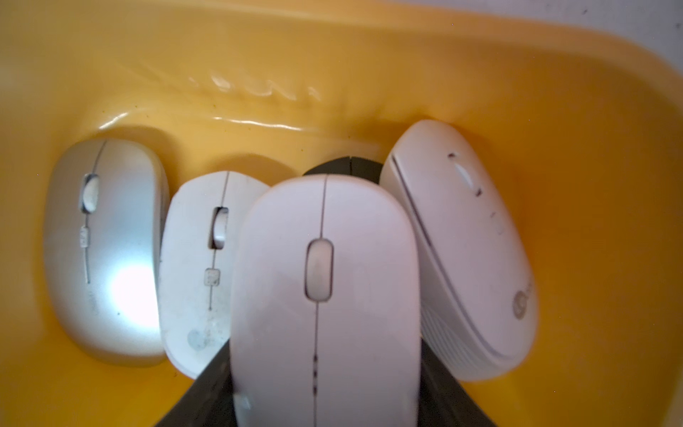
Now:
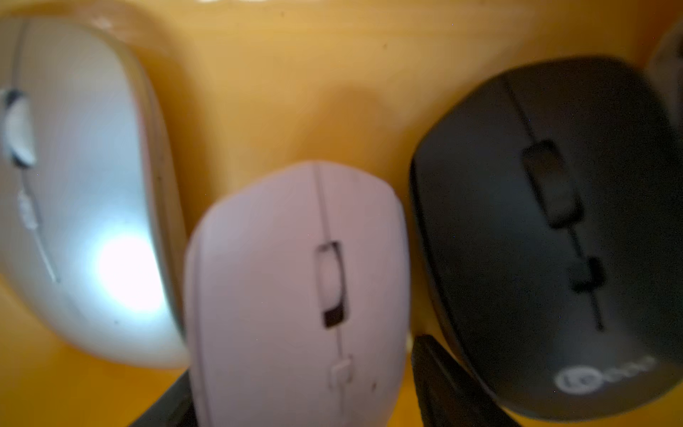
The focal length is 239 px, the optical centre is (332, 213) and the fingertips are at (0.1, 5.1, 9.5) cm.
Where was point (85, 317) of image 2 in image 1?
[98, 310]
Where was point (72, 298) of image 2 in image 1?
[94, 295]
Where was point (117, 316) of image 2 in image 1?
[119, 310]
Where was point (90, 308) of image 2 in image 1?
[104, 303]
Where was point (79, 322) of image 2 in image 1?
[91, 316]
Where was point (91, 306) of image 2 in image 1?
[105, 302]
